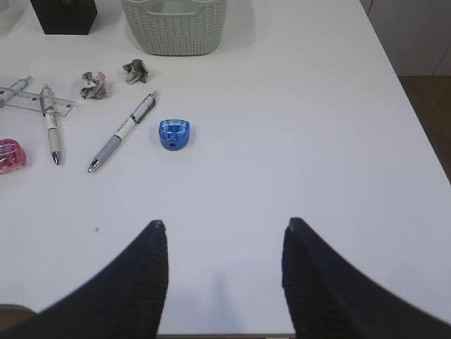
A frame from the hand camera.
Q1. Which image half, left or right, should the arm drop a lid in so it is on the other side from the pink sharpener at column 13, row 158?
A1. right

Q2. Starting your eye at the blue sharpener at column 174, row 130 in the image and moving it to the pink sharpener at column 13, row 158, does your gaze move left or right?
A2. left

